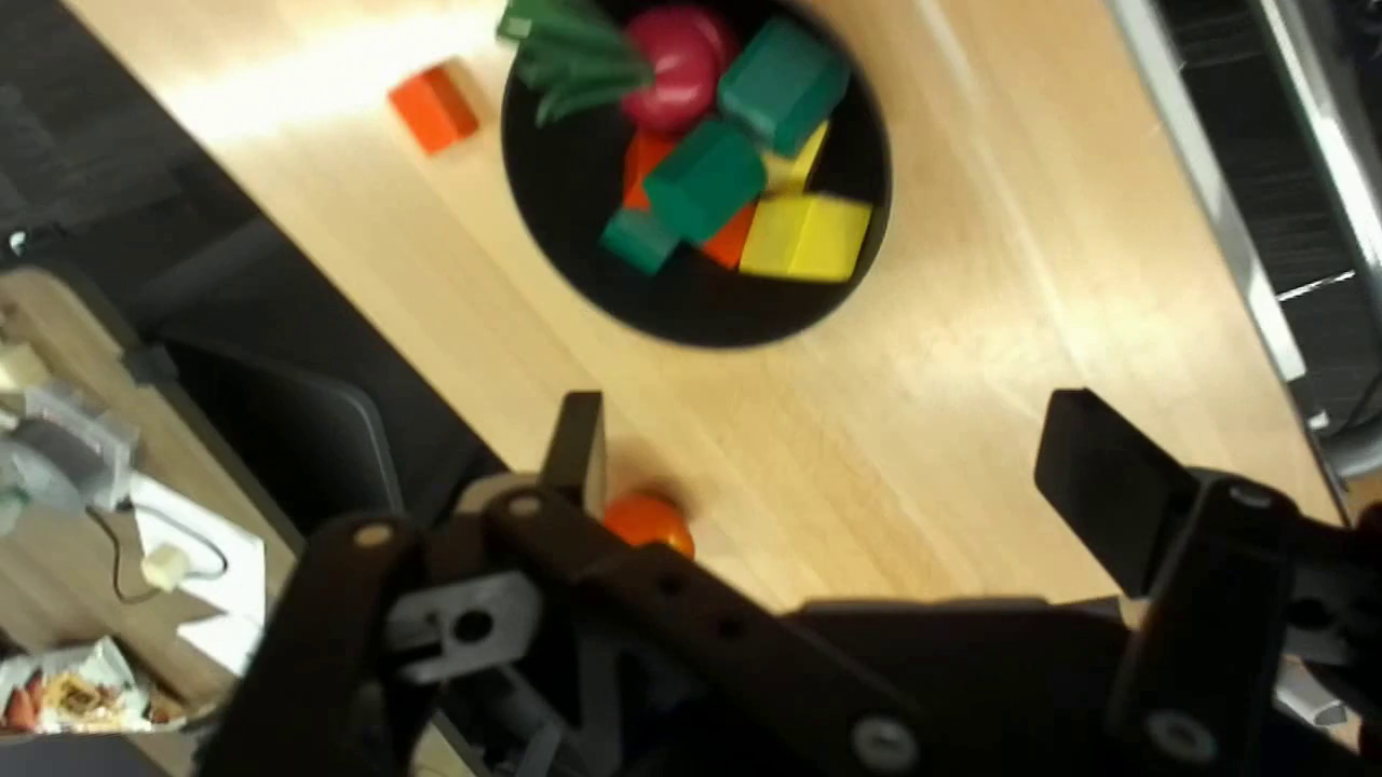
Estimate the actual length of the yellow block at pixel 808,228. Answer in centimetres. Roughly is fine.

5

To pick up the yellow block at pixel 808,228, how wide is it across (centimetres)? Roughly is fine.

4

